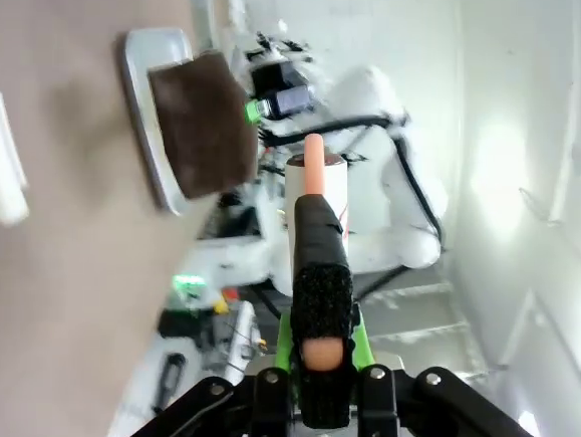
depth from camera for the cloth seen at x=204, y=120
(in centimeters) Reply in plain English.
Along the camera's viewing axis, the cloth seen at x=204, y=120 is 40.5cm out.

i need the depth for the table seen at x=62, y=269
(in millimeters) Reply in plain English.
From the lens, the table seen at x=62, y=269 is about 371mm away.

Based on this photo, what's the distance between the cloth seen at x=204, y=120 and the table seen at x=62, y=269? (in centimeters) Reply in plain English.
The actual distance between the cloth seen at x=204, y=120 and the table seen at x=62, y=269 is close to 24.6cm.

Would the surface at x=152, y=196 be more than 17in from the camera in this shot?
yes

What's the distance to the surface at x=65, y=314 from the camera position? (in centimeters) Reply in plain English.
From the lens, the surface at x=65, y=314 is about 36.5cm away.

